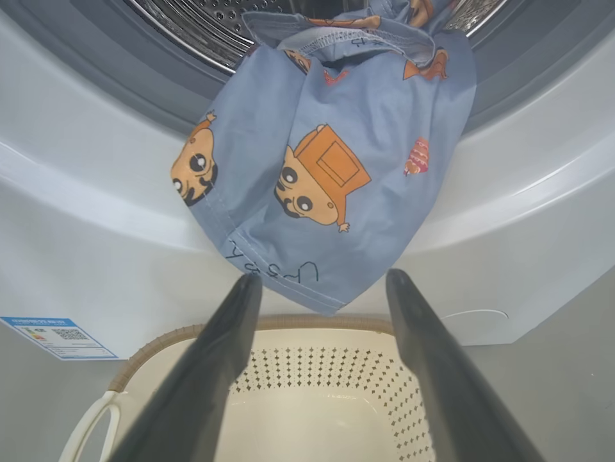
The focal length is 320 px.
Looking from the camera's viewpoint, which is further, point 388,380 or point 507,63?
point 388,380

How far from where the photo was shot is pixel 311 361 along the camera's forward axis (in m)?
0.341

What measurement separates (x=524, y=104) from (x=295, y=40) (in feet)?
0.462

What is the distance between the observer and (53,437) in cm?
36.2

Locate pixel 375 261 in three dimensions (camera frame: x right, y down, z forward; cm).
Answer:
(4.0, 1.8, 18.3)

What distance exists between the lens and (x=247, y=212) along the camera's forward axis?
0.166 meters

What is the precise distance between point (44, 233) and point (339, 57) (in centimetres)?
21.1

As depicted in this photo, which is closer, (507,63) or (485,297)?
(507,63)

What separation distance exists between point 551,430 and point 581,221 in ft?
0.958

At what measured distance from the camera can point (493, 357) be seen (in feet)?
1.297

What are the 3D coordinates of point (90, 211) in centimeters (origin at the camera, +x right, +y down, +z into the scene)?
(-13.0, -1.2, 19.6)

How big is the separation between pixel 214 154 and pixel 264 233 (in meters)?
0.047

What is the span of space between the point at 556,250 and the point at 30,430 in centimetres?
56.2

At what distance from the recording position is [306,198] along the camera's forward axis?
160 mm

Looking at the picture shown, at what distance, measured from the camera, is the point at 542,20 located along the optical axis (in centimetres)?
14.2

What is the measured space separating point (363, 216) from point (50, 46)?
0.165 meters

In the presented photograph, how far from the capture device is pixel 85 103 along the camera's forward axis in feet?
0.521

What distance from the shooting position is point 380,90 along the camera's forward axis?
0.158 metres

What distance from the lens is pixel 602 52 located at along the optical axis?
13.9 centimetres

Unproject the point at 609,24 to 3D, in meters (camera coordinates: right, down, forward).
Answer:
(0.143, -0.098, 0.128)

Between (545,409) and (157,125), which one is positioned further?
(545,409)
